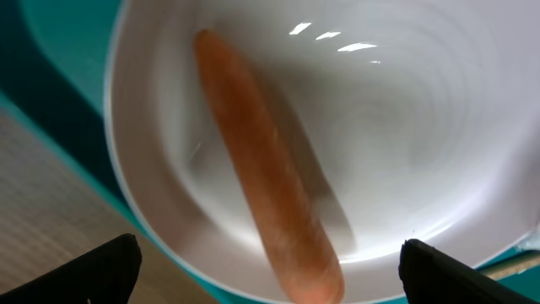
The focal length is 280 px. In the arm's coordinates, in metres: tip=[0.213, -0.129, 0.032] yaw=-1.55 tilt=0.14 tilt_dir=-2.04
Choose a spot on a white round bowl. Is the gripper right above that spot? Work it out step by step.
White round bowl: pixel (403, 75)
Spot straight below the gripper: (264, 218)
Gap right in the image: about 0.057 m
Gap up in the image: about 0.050 m
Image right, in the arm's axes = (cos(yaw), sin(yaw)) = (cos(-1.55), sin(-1.55)) = (0.021, -1.000)
Image up, in the arm's axes = (-sin(yaw), cos(yaw)) = (1.000, 0.021)
Move = gap right * image right + gap up * image up = 0.057 * (0.021, -1.000) + 0.050 * (1.000, 0.021) = (0.051, -0.056) m
New position = tip + move = (0.213, -0.129) + (0.051, -0.056) = (0.264, -0.185) m
Distance to move = sqrt(0.051^2 + (-0.056)^2) = 0.076 m
Lined up (within 0.02 m)? 0.076 >= 0.02, so no
